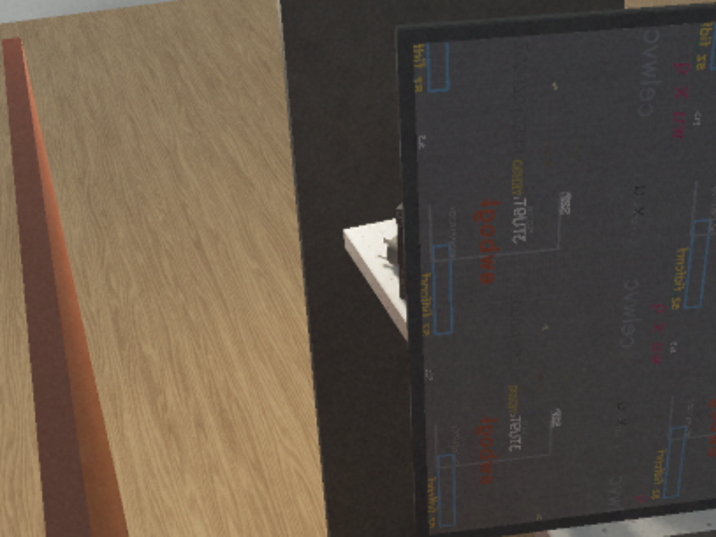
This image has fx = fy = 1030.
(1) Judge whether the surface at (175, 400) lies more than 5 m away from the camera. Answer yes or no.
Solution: No.
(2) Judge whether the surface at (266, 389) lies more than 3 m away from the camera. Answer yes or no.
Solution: No.
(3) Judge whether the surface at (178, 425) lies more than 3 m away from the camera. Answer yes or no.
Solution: No.
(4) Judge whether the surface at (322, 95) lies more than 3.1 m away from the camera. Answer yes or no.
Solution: No.
